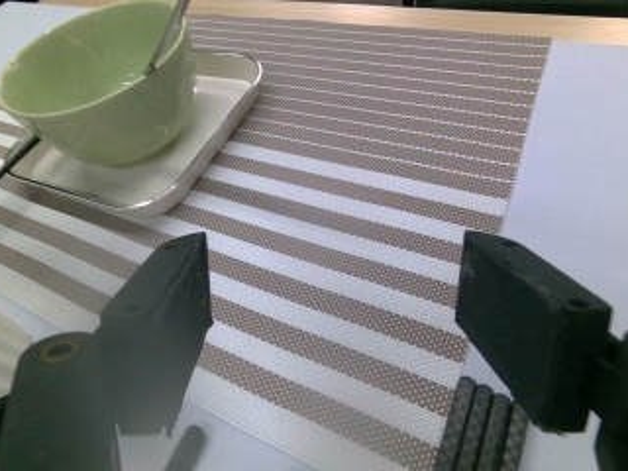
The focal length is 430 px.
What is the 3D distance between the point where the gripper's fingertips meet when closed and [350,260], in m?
0.100

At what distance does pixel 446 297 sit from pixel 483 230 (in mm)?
42

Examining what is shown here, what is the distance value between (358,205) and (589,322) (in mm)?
167

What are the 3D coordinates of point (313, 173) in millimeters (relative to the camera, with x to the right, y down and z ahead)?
(-1, -36, 252)

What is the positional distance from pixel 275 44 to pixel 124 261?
0.218 meters

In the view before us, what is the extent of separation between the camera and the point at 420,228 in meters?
0.216

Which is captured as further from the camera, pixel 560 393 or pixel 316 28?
pixel 316 28

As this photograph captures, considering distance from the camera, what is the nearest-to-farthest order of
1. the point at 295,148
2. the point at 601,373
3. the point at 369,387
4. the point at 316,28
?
the point at 601,373
the point at 369,387
the point at 295,148
the point at 316,28

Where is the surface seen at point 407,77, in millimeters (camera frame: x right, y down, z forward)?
(63, -108, 292)

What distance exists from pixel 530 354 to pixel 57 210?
283 millimetres

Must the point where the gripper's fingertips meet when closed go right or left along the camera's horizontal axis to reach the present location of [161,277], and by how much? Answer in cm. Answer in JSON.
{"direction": "left", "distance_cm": 3.3}

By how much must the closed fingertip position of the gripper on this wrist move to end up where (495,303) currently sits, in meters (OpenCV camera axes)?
(0.032, 0.008, -0.025)

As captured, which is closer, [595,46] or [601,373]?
[601,373]

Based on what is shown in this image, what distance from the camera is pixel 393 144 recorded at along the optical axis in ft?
0.838

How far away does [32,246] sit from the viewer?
0.253 metres

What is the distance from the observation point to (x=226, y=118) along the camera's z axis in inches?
10.49

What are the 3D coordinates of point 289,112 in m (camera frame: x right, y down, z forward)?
(-0.017, -0.084, 0.290)

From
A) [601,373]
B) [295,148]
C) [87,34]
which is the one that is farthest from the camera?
[87,34]

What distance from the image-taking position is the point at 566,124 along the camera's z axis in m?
0.242

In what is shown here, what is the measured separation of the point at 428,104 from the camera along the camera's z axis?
10.66 inches

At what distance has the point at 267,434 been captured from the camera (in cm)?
17.0

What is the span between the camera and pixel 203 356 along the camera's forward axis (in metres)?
0.194

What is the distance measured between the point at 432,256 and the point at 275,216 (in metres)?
0.086

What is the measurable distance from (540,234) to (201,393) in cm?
17.1

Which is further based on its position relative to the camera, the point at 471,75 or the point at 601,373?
the point at 471,75

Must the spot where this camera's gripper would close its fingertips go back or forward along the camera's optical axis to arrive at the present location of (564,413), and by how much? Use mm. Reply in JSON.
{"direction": "back", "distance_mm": 39}

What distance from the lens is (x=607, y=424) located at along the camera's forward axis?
0.224 feet
